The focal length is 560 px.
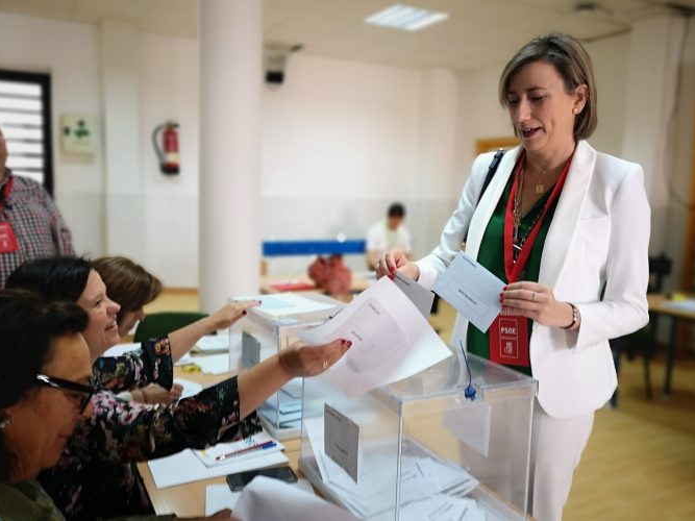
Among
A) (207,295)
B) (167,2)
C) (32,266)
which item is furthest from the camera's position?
(167,2)

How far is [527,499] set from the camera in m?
1.22

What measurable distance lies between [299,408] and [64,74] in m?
5.73

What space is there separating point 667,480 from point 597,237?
2.28m

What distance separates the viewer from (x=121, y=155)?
240 inches

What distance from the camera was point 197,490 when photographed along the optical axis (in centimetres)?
123

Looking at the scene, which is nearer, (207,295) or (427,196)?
(207,295)

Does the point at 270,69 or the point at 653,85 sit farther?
the point at 270,69

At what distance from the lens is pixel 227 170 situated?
3.18 m

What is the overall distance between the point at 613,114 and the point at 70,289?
6.00 m

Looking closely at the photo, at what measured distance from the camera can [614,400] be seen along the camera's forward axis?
3853 mm

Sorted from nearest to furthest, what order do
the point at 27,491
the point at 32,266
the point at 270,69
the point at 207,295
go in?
the point at 27,491
the point at 32,266
the point at 207,295
the point at 270,69

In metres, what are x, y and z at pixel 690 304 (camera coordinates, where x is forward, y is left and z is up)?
(3.88, -2.34, -0.30)

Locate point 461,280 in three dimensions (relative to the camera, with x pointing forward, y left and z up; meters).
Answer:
(1.12, -0.22, -0.04)

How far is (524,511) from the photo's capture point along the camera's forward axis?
1.13m

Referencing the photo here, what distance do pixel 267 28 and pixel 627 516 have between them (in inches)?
211

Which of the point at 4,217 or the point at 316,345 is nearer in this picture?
the point at 316,345

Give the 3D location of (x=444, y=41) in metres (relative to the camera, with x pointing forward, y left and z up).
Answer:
(6.19, -1.06, 2.41)

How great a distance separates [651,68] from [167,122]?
502cm

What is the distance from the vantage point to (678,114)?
5.29 meters

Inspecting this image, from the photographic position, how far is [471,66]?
7.37m

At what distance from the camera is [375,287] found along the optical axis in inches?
38.1

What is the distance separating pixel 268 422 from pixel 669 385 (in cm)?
363
